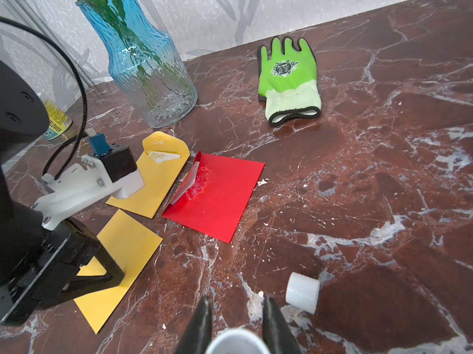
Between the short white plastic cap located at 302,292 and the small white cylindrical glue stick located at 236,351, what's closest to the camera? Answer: the small white cylindrical glue stick
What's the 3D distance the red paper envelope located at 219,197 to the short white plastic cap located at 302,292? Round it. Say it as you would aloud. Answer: six inches
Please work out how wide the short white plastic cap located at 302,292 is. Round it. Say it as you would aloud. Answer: one inch
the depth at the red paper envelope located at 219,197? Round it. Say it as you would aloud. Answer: eleven inches
